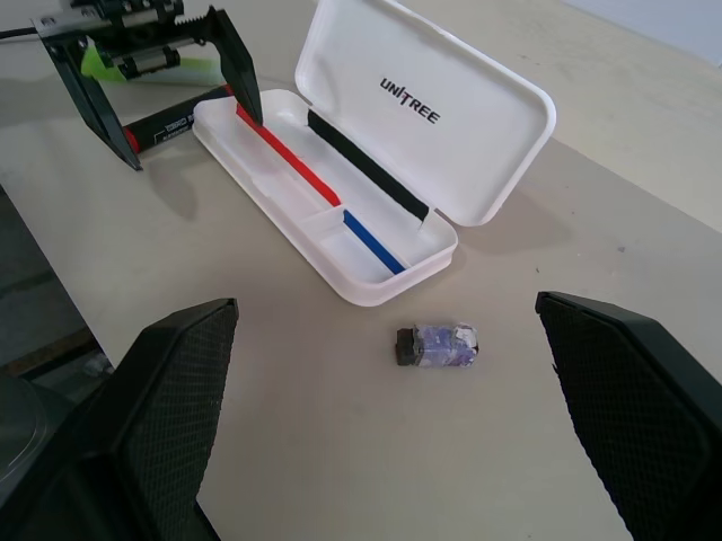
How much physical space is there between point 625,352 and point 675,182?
397mm

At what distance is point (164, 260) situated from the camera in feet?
0.788

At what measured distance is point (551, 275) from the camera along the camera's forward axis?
28.1cm

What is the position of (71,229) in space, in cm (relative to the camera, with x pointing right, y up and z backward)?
(-15.5, 2.3, -24.3)

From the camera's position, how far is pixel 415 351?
0.695 feet

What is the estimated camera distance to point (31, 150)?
277mm

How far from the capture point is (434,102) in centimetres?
26.9

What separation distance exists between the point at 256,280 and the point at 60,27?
16.3 cm

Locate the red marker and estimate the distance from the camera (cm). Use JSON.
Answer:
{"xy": [170, 125], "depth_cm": 30.6}

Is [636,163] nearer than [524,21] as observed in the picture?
Yes

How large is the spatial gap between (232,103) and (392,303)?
0.192 meters

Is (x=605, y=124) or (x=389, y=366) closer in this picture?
(x=389, y=366)

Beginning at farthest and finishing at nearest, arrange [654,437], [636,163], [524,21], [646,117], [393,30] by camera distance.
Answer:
[524,21]
[646,117]
[636,163]
[393,30]
[654,437]

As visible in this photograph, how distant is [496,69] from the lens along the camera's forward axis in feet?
0.768

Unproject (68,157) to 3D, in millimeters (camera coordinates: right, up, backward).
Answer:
(-180, 72, -279)

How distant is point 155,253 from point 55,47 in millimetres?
116

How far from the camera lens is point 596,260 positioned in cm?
29.7

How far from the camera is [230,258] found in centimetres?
24.8
